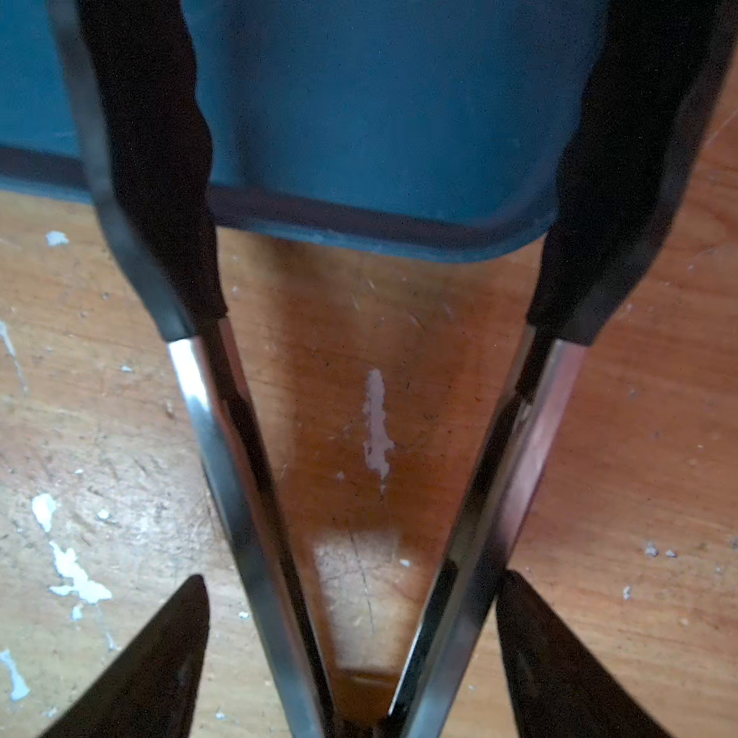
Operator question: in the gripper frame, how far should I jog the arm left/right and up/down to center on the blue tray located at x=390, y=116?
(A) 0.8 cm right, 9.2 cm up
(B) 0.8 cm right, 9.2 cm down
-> (A)
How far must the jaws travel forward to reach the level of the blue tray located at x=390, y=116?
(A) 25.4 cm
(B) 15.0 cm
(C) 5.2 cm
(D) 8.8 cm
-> (C)
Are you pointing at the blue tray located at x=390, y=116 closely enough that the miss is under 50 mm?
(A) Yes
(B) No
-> (B)
